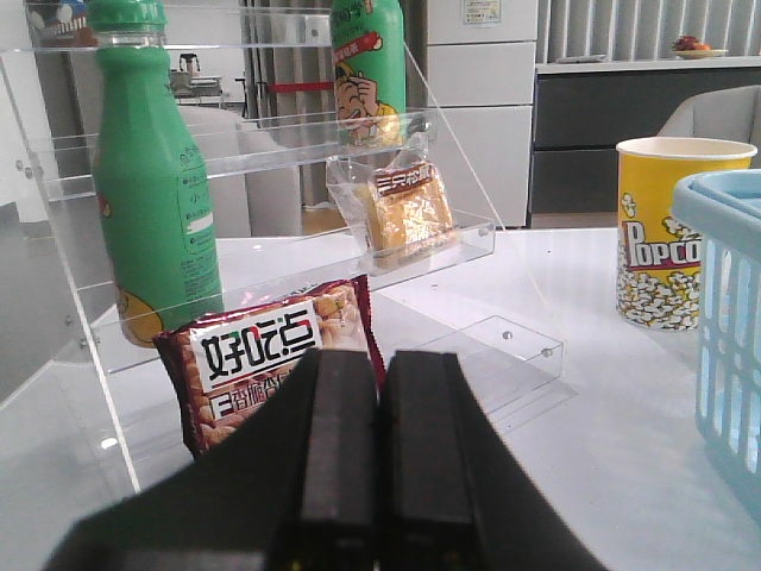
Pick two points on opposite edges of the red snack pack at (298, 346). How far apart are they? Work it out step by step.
True size ~ 13.6 cm
Endpoints: (177, 395), (369, 318)
Apparent size = sqrt((369 - 177)**2 + (395 - 318)**2) = 207 px
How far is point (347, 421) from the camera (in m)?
0.092
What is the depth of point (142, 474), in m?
0.410
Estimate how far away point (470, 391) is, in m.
0.100
